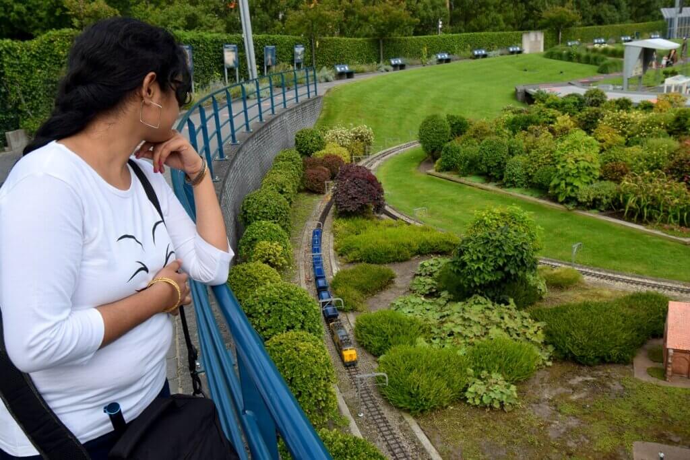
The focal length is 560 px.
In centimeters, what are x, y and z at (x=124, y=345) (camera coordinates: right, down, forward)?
(-64, 34, 163)

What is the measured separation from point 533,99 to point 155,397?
2927 centimetres

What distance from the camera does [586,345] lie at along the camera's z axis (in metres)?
8.30

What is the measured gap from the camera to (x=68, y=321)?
1.43 meters

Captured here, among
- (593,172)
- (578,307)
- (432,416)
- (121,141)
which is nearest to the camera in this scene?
(121,141)

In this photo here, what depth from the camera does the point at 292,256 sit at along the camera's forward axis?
11.3 metres

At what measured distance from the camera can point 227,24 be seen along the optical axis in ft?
133

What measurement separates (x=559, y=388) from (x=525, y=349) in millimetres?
690

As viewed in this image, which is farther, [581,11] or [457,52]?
[581,11]

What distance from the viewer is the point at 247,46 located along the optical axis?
17.2 meters

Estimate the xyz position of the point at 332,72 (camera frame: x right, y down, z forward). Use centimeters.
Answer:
(-75, -946, 3369)

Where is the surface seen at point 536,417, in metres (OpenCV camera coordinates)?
(2.48, 2.43, 7.28)

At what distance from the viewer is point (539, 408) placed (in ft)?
24.5

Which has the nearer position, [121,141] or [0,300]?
[0,300]

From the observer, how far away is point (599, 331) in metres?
8.45

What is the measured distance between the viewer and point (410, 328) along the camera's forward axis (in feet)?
29.0

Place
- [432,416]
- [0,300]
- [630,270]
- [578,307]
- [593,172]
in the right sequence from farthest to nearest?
1. [593,172]
2. [630,270]
3. [578,307]
4. [432,416]
5. [0,300]

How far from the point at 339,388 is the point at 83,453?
21.5 ft

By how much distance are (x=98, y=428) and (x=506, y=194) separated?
608 inches

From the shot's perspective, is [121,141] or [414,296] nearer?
[121,141]

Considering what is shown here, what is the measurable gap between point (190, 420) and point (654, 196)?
46.3 ft

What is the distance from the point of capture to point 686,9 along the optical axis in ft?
184

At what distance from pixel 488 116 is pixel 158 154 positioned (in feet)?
87.1
